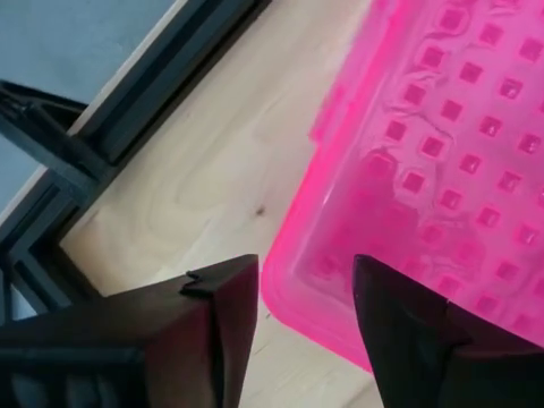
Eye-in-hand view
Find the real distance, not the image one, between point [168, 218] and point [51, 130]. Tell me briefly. 6.3 cm
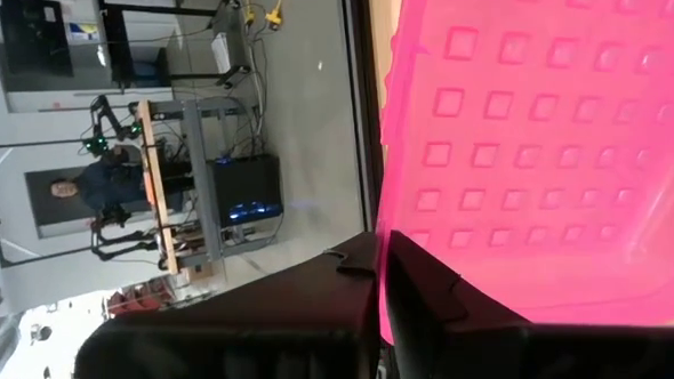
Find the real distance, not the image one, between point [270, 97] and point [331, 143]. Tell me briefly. 89.3 cm
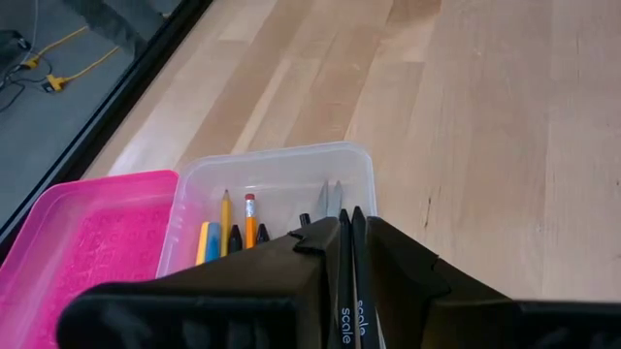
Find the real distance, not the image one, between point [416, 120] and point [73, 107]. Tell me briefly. 235.0 cm
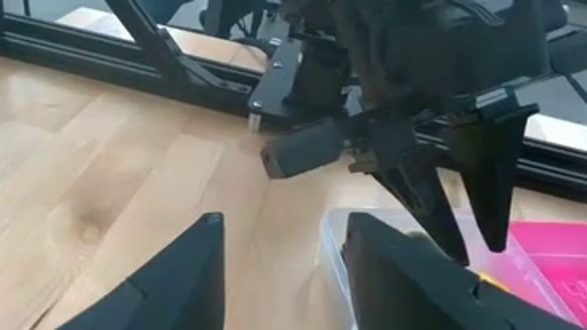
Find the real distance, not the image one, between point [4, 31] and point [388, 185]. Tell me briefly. 44.9 cm
